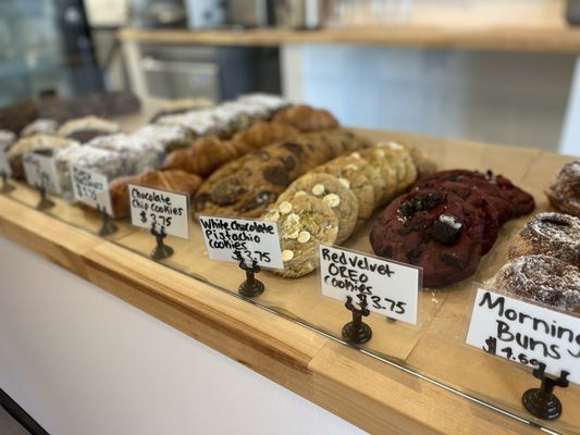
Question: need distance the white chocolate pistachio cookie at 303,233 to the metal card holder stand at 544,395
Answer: 255 millimeters

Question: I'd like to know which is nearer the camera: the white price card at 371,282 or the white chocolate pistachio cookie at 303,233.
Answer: The white price card

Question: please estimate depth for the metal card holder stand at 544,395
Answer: 566 millimeters

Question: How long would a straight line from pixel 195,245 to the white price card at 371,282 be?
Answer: 237 millimeters

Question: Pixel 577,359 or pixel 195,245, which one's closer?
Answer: Pixel 577,359

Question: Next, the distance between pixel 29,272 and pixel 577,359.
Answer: 611 millimeters

